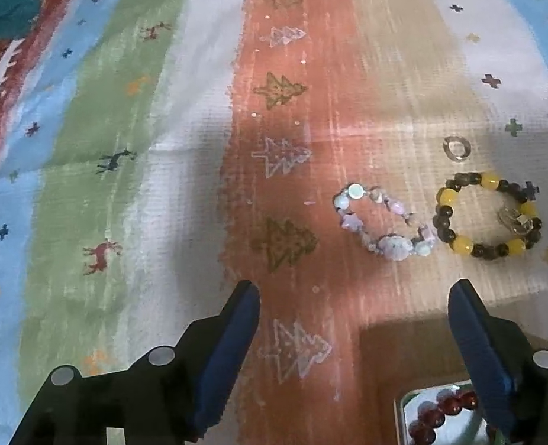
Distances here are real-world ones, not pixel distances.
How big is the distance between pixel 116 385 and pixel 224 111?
0.806ft

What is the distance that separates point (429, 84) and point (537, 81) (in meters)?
0.119

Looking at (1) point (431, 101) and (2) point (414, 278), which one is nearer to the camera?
(2) point (414, 278)

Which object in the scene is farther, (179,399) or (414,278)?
(414,278)

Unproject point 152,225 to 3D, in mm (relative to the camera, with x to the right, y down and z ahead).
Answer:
(-89, 3, 254)

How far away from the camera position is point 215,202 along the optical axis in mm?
254

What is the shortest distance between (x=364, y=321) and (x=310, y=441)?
8.2cm

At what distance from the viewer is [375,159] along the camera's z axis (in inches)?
10.00

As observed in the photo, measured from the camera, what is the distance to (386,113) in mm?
268

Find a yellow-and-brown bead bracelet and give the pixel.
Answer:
(489, 217)

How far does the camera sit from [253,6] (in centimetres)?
33.5

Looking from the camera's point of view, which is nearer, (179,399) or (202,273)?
(179,399)

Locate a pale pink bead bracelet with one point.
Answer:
[384, 221]

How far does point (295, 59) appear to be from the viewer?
0.299 meters

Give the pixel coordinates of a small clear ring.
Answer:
(457, 149)

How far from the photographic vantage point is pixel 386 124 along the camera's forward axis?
26.4 cm

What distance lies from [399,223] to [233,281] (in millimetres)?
116

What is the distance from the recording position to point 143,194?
0.265 meters

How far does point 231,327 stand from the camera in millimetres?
98

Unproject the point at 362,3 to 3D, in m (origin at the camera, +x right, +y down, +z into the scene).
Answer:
(0.083, -0.229, 0.322)
